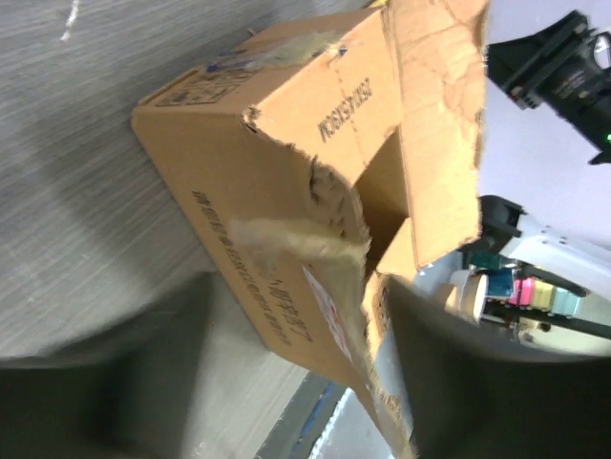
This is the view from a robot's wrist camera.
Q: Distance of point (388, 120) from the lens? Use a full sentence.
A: Point (388, 120) lies at roughly 25.3 cm from the camera.
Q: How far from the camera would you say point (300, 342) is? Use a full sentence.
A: Relative to the camera, point (300, 342) sits at a depth of 28.7 cm.
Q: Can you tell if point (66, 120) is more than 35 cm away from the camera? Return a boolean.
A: false
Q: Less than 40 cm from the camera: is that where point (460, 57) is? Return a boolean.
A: true
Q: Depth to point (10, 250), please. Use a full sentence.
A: Looking through the camera, point (10, 250) is about 17.0 cm away.
